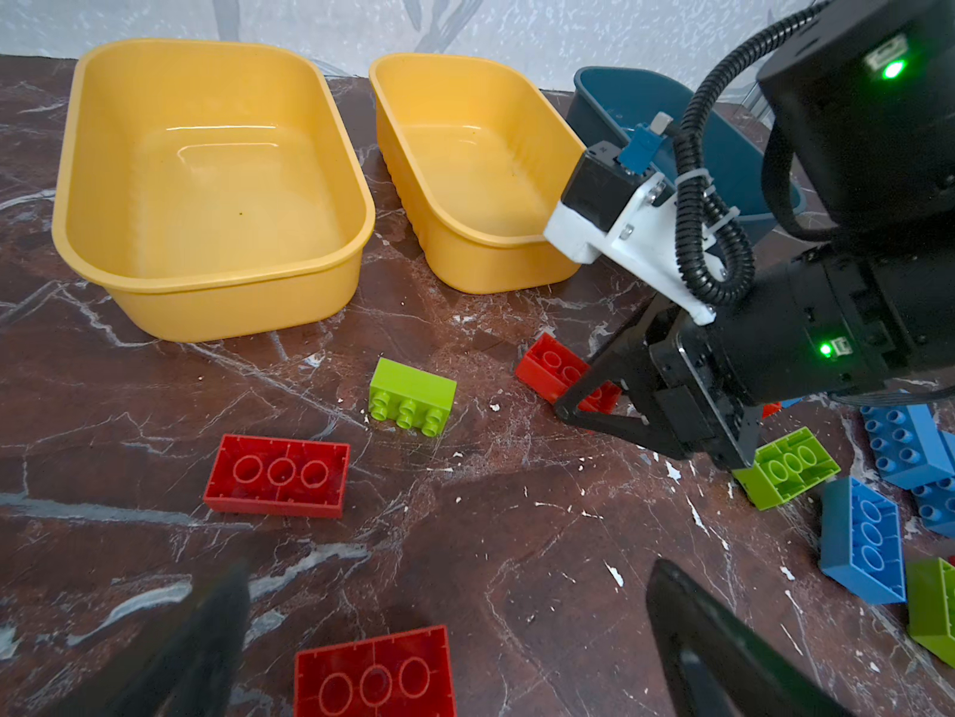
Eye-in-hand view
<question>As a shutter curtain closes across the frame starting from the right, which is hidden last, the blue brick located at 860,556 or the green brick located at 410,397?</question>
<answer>the green brick</answer>
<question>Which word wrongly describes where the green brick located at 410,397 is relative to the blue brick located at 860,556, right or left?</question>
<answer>right</answer>
